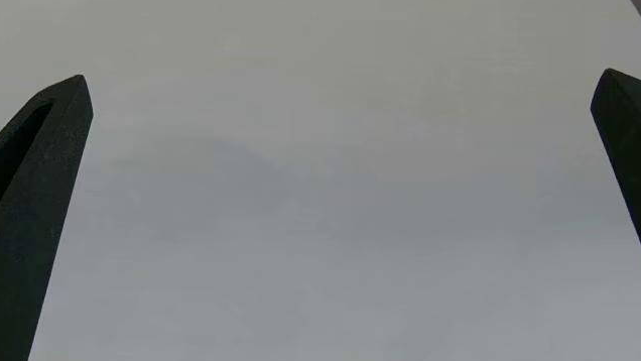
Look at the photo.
Q1. Does the camera see pixel (426, 258) from a shorter distance than pixel (495, 90)? Answer yes or no.
A1. Yes

Q2. If I'm looking through this camera, how far away is pixel (181, 210)? Give it in centimetres. A rough figure will do. Write numbers in words.
A2. Thirty-five centimetres

Q3. does pixel (414, 7) sit further than 37 centimetres away from the lens
Answer yes or no.
A3. Yes

